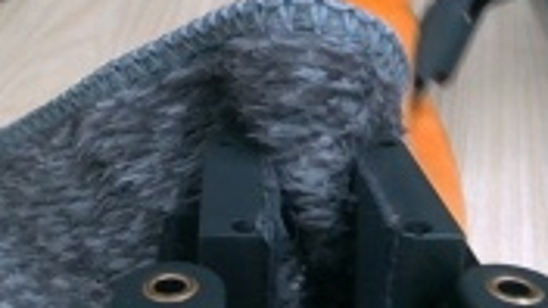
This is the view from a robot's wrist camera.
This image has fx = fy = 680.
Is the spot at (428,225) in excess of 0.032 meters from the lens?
yep
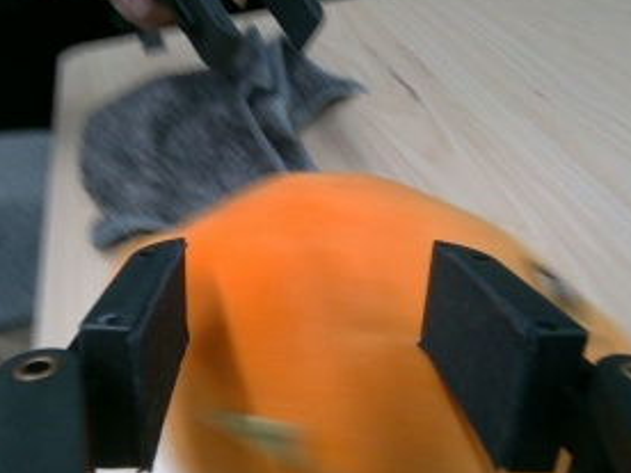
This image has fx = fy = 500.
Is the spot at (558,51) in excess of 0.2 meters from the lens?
yep
